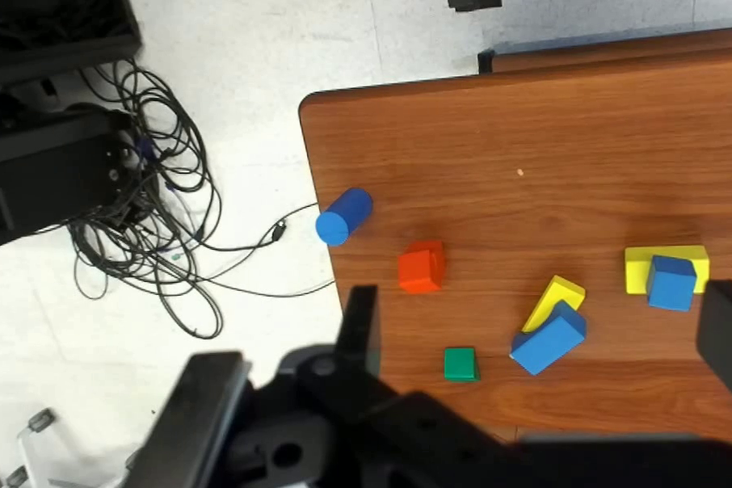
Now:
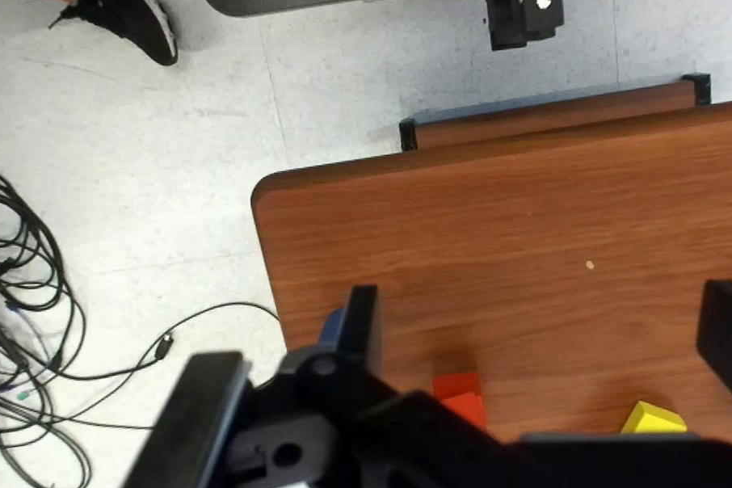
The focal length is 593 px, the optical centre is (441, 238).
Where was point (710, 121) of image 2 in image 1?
[607, 71]
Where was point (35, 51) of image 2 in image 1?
out of view
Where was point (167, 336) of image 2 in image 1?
[281, 223]
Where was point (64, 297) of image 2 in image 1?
[206, 183]
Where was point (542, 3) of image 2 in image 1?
out of view
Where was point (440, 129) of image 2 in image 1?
[512, 61]
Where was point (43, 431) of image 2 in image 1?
[189, 287]
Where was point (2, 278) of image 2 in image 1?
[163, 163]
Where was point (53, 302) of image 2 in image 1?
[199, 186]
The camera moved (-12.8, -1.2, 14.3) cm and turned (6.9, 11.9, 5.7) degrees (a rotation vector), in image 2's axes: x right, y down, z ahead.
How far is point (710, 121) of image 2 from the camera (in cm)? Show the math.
Same point in image 1: (607, 71)
Lens distortion: small
Without the rotation = (607, 71) rotated by (-6.9, -11.9, -5.7) degrees = (464, 141)
Shift in x = 464 − 710 = -246 px
Pixels from centre = 464 − 441 = 23 px
Depth = (focal length × move right − pixels from centre × move ahead) ÷ shift = (593 × (-12.8) − 23 × 14.3) ÷ (-246) = (-7590.4 − 328.9) ÷ (-246) = -7919.3 ÷ (-246) = 32.2 cm
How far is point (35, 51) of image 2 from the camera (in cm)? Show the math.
Same point in image 1: out of view, so can't triangulate
Estimated depth ≈ 103.6 cm
